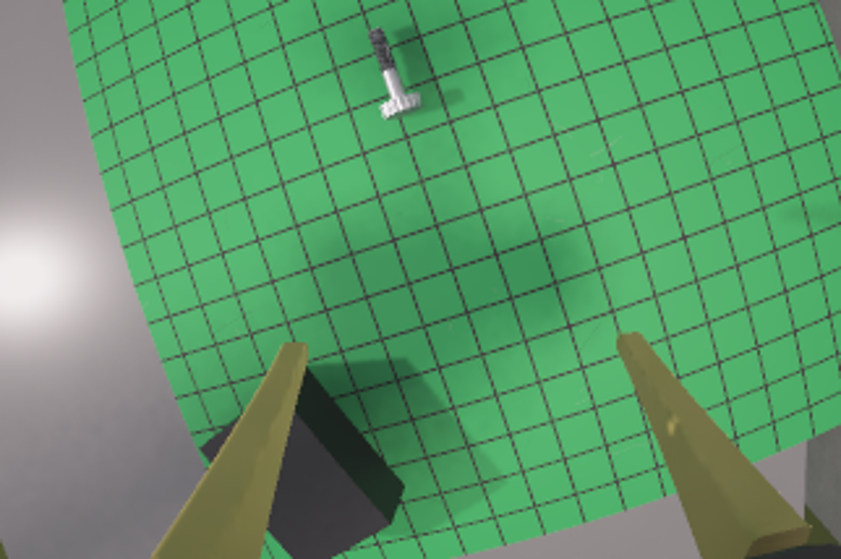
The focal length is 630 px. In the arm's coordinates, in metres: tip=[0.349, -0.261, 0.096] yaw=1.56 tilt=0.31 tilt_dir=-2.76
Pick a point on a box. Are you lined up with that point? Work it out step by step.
Box: at (325, 481)
Where the gripper would land: (484, 275)
Gap right in the image ≈ -0.070 m
Gap up in the image ≈ -0.090 m
Image right, in the arm's axes = (cos(yaw), sin(yaw)) = (cos(1.56), sin(1.56)) = (0.011, 1.000)
Image up, in the arm's axes = (-sin(yaw), cos(yaw)) = (-1.000, 0.011)
Move = gap right · image right + gap up · image up = -0.070 · (0.011, 1.000) + (-0.090) · (-1.000, 0.011) = (0.089, -0.071) m
New position = tip + move = (0.349, -0.261) + (0.089, -0.071) = (0.438, -0.332) m
Distance to move = √(0.089² + (-0.071)²) = 0.114 m
Lined up (within 0.02 m)? 0.114 ≥ 0.02, so no
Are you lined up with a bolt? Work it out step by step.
Bolt: at (393, 79)
Where the gripper would land: (484, 275)
Gap right in the image ≈ -0.039 m
Gap up in the image ≈ 0.091 m
Image right, in the arm's axes = (cos(yaw), sin(yaw)) = (cos(1.56), sin(1.56)) = (0.011, 1.000)
Image up, in the arm's axes = (-sin(yaw), cos(yaw)) = (-1.000, 0.011)
Move = gap right · image right + gap up · image up = -0.039 · (0.011, 1.000) + 0.091 · (-1.000, 0.011) = (-0.091, -0.038) m
New position = tip + move = (0.349, -0.261) + (-0.091, -0.038) = (0.258, -0.299) m
Distance to move = √((-0.091)² + (-0.038)²) = 0.099 m
Lined up (within 0.02 m)? 0.099 ≥ 0.02, so no
